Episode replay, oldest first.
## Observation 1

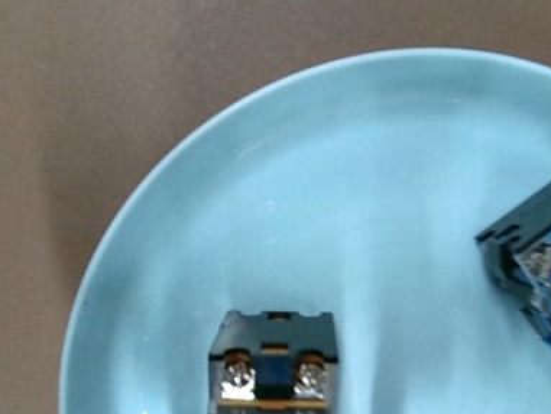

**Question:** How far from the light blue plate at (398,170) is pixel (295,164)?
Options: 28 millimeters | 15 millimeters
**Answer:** 28 millimeters

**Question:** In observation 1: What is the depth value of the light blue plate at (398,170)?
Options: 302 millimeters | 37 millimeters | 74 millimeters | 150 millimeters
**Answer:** 150 millimeters

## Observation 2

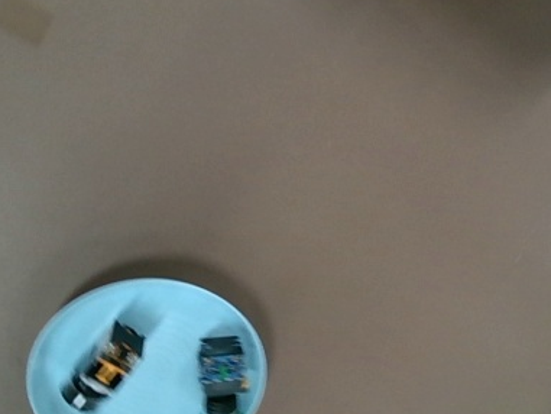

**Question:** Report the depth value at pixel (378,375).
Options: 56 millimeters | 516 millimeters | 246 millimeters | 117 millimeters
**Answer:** 516 millimeters

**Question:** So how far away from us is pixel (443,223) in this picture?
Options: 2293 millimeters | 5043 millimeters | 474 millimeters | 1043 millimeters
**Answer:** 474 millimeters

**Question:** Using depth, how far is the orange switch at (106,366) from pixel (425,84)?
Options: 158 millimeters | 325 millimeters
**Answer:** 325 millimeters

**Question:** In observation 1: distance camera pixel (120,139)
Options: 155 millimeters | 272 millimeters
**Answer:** 155 millimeters

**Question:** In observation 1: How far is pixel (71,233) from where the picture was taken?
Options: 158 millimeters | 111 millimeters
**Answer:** 158 millimeters

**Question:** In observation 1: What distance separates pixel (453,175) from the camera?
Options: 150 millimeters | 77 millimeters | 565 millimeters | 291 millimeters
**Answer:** 150 millimeters

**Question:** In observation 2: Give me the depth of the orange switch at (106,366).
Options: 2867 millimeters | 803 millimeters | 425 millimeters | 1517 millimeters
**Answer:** 425 millimeters

